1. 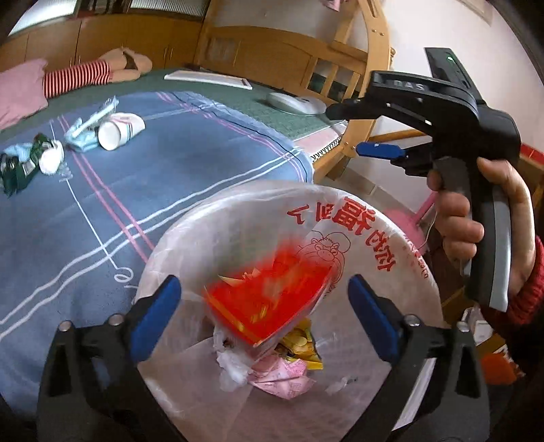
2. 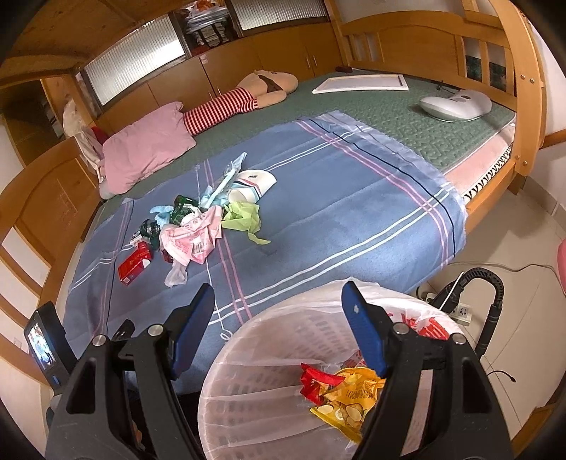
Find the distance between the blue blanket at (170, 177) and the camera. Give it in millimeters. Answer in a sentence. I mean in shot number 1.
The estimated depth of the blue blanket at (170, 177) from the camera is 265 mm.
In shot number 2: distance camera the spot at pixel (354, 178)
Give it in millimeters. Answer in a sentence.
The range from the camera to the spot at pixel (354, 178) is 397 mm.
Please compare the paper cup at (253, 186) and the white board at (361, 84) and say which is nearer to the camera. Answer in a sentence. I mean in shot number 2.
Between the white board at (361, 84) and the paper cup at (253, 186), the nearer to the camera turns out to be the paper cup.
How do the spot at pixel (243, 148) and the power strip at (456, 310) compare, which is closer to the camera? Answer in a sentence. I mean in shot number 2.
Between the spot at pixel (243, 148) and the power strip at (456, 310), the one more in the foreground is the power strip at (456, 310).
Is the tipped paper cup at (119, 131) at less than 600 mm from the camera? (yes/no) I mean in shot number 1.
yes
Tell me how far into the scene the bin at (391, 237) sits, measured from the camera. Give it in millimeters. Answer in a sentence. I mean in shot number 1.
The bin at (391, 237) has a depth from the camera of 212 mm.
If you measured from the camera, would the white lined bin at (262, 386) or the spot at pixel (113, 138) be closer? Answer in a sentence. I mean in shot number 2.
Of the white lined bin at (262, 386) and the spot at pixel (113, 138), nearest the camera position is the white lined bin at (262, 386).
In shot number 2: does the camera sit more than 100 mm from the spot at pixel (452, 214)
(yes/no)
yes
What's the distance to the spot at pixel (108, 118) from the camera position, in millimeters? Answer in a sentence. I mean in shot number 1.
The distance from the camera to the spot at pixel (108, 118) is 266 mm.
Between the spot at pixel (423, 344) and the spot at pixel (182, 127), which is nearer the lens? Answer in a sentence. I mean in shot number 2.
The nearer to the camera, of the spot at pixel (182, 127) and the spot at pixel (423, 344), is the spot at pixel (423, 344).
